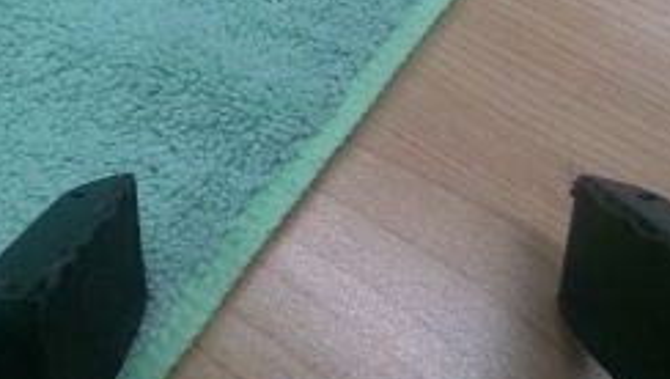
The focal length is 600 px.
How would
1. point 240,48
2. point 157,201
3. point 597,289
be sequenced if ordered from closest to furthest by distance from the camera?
point 597,289, point 157,201, point 240,48

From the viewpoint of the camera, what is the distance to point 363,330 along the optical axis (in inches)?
4.02

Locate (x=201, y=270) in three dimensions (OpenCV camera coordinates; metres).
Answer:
(-0.024, 0.014, 0.105)

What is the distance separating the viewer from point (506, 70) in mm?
126

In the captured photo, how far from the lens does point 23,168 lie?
9.6 centimetres

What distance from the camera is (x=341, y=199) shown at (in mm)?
112

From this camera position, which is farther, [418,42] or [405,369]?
[418,42]

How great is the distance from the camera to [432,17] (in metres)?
0.13

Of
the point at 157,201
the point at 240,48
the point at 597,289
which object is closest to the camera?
the point at 597,289

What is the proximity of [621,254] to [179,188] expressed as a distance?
0.07 meters

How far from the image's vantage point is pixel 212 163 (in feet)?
0.37

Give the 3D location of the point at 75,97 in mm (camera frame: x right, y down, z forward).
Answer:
(-46, -16, 103)

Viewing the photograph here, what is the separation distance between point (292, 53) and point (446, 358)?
6.8cm

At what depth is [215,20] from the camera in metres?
0.13

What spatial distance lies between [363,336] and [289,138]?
0.04 meters

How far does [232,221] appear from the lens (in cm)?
10.9

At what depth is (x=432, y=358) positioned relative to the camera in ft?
0.33

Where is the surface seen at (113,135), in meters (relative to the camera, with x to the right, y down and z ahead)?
(-0.038, -0.009, 0.100)

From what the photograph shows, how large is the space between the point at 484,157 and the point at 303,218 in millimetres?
37

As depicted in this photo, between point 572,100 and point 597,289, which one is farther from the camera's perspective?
point 572,100

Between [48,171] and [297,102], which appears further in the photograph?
[297,102]
